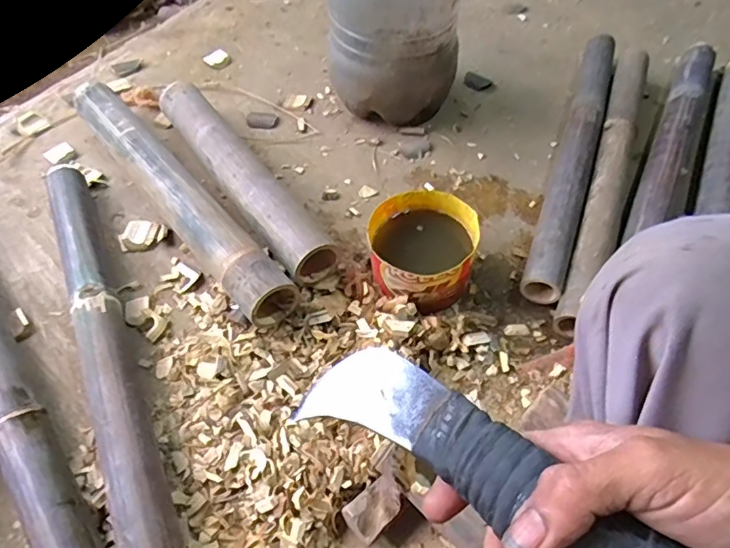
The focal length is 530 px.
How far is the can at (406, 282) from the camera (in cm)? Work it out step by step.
Edges: (423, 189), (423, 311)
Actual size ~ 17.8 cm
Size in the image = 311 - 189 = 122 px
Distance from the camera = focal length * actual size / size in the image = 530 * 17.8 / 122 = 77.3 cm
